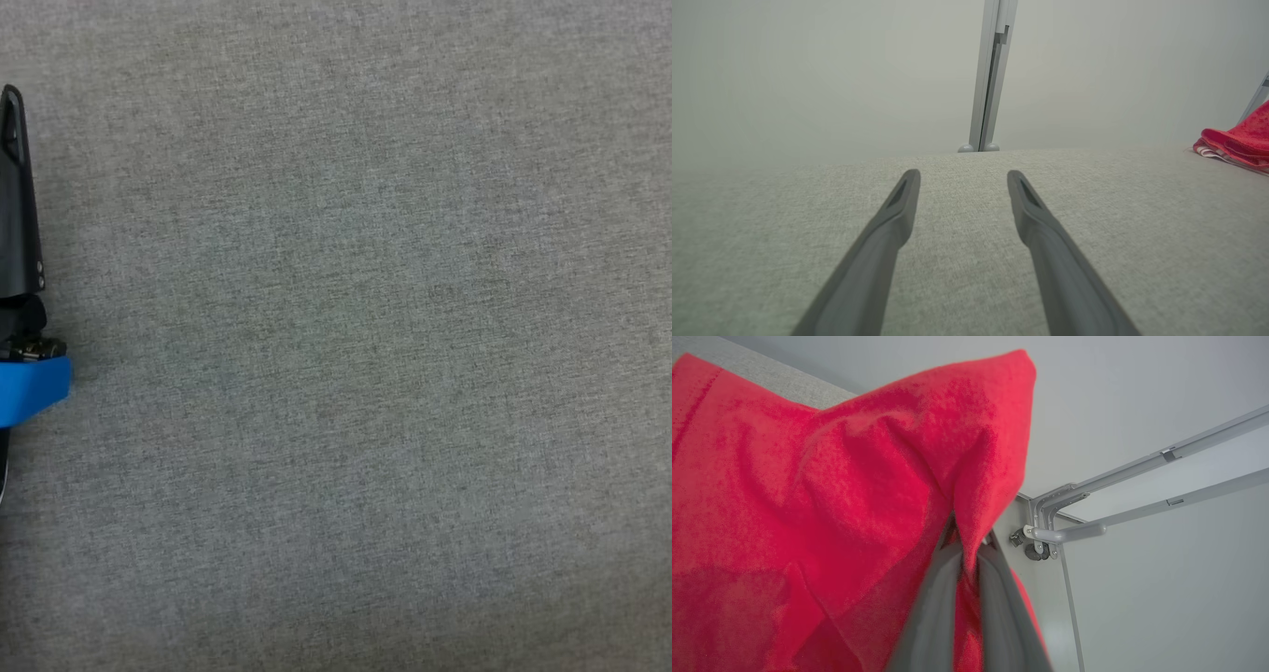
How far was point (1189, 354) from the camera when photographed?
1.143ft

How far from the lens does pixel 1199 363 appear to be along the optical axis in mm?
355

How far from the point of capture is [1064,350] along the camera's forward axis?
36.2 cm
